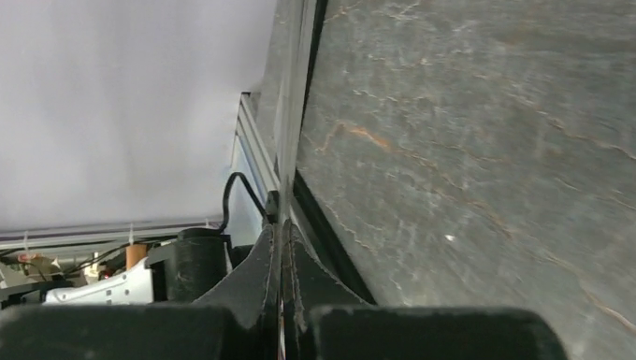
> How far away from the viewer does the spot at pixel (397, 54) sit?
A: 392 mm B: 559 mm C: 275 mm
C
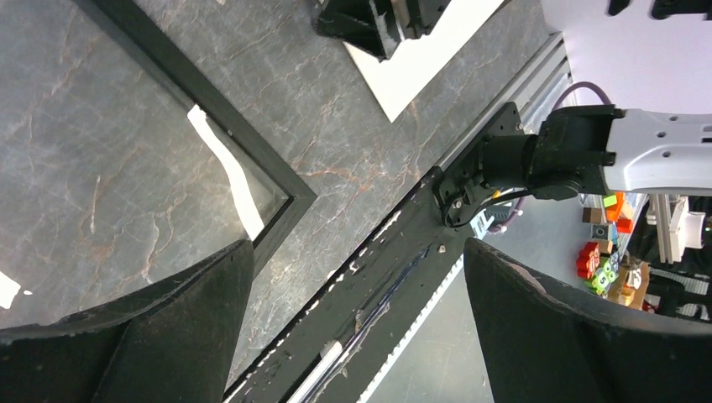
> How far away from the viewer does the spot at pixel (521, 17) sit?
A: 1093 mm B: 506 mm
B
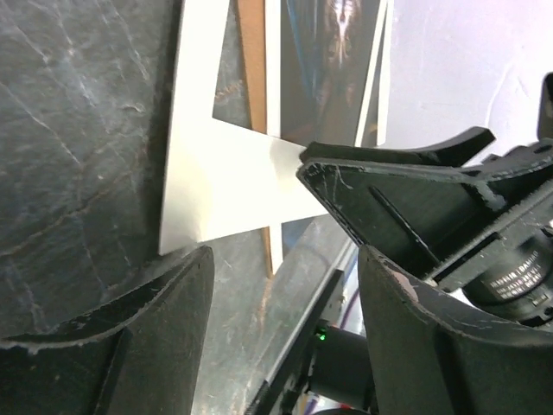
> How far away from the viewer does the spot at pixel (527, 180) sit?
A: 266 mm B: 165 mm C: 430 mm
B
